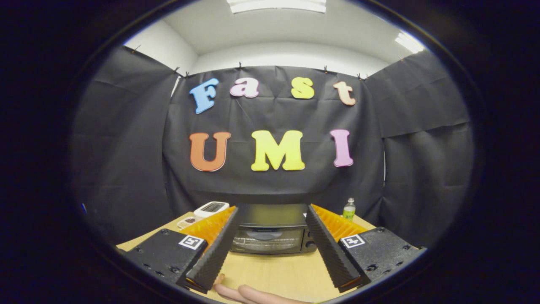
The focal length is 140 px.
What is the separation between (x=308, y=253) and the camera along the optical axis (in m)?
0.34

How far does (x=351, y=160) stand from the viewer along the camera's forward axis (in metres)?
0.86

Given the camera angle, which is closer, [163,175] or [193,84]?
[163,175]

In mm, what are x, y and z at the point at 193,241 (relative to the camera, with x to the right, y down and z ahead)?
(-51, 64, 56)

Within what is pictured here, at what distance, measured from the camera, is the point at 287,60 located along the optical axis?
3.433ft

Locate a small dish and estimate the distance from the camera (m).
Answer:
[187, 221], 0.552 m

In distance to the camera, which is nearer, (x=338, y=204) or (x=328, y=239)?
(x=328, y=239)

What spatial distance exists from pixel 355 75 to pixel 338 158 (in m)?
1.13

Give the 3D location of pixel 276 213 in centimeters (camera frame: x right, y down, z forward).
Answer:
(1.3, 27.6, 50.9)

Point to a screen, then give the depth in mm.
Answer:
(211, 208), 564 mm

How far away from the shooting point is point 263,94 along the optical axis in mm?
955

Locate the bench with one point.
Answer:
(278, 274)

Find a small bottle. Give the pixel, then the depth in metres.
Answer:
[349, 210], 0.509 metres

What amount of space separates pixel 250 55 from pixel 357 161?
1.55 meters

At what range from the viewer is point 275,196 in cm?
81.2

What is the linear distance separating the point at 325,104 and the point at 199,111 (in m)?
1.00

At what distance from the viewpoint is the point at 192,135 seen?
86.2 cm

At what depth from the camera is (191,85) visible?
93.4 centimetres

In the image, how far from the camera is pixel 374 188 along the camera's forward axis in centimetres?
82.7

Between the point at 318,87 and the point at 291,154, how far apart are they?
722mm

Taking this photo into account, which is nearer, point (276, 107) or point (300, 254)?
point (300, 254)
